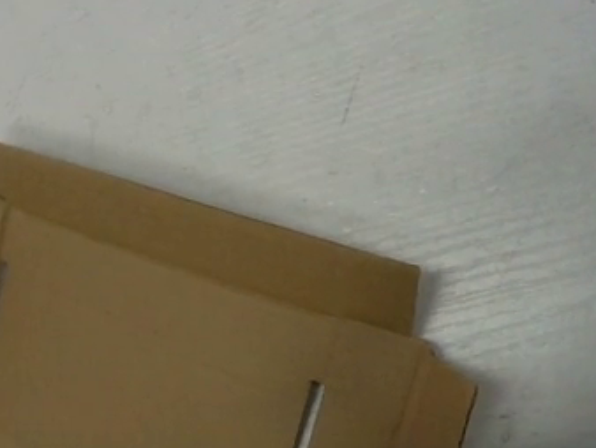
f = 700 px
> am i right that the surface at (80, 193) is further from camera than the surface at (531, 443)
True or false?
True
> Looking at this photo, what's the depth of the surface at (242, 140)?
~8.5 inches
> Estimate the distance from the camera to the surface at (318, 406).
~7.8 inches
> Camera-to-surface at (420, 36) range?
~7.9 inches
